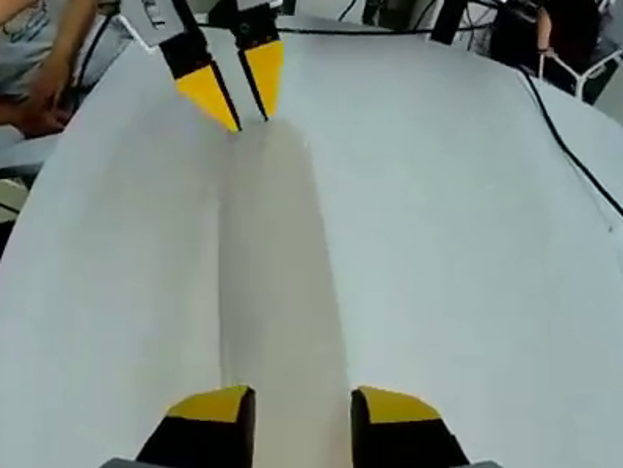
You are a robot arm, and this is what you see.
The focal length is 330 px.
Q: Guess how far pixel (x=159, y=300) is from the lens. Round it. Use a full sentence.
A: From the look of it, pixel (x=159, y=300) is 17 cm from the camera.
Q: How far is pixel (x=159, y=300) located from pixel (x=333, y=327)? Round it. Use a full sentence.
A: The estimated distance from pixel (x=333, y=327) to pixel (x=159, y=300) is 10 cm.
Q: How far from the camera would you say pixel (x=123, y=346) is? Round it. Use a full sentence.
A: From the look of it, pixel (x=123, y=346) is 15 cm from the camera.
